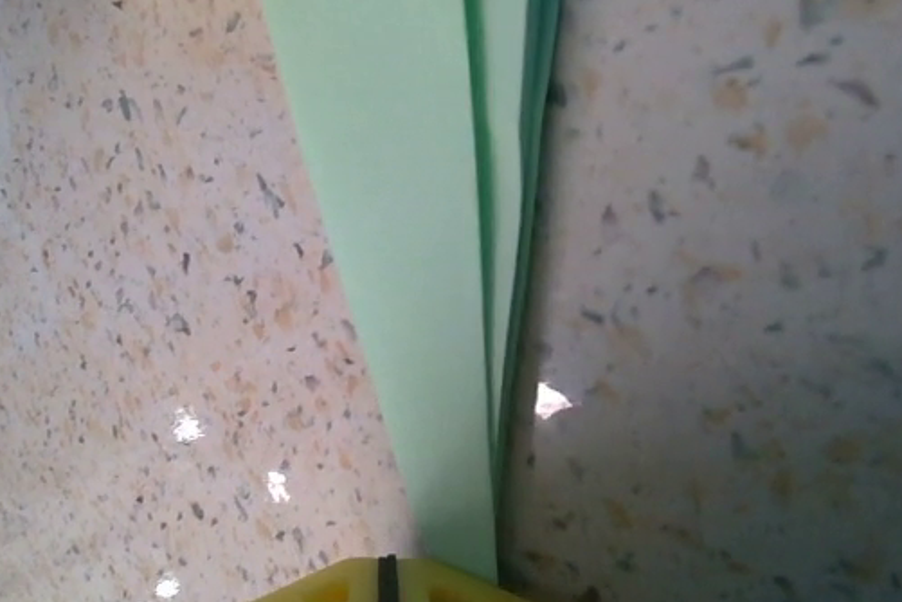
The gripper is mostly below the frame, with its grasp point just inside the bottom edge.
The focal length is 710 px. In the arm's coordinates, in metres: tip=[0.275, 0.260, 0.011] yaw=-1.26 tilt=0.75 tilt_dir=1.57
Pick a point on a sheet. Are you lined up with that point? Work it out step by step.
Sheet: pixel (378, 202)
Where the gripper would land if lowered straight down: (414, 581)
Gap right in the image ~ 0.002 m
Gap up in the image ~ 0.051 m
Image right, in the arm's axes = (cos(yaw), sin(yaw)) = (cos(-1.26), sin(-1.26)) = (0.306, -0.952)
Image up, in the arm's axes = (-sin(yaw), cos(yaw)) = (0.952, 0.306)
Move = gap right * image right + gap up * image up = 0.002 * (0.306, -0.952) + 0.051 * (0.952, 0.306) = (0.049, 0.014) m
Target = tip + move = (0.275, 0.260) + (0.049, 0.014) = (0.324, 0.274) m
Length of the move = sqrt(0.049**2 + 0.014**2) = 0.051 m
Lined up (within 0.02 m)? 0.051 >= 0.02, so no
